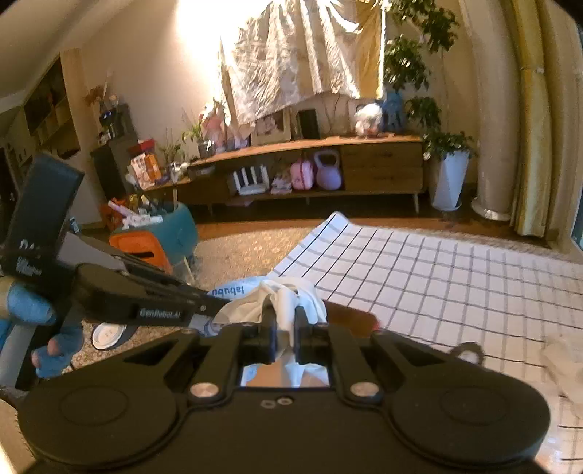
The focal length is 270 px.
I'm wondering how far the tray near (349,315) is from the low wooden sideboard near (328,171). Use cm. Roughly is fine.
147 cm.
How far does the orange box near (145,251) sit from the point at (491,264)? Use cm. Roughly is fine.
74 cm.
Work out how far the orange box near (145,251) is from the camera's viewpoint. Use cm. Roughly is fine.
56 cm.
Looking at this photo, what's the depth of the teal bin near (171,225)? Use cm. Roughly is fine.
58 cm.
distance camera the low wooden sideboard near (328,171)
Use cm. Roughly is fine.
168 cm.
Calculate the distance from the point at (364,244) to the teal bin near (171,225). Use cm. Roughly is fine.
44 cm.
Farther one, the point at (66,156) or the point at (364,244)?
The point at (66,156).
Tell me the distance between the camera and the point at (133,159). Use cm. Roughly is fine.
218 cm.
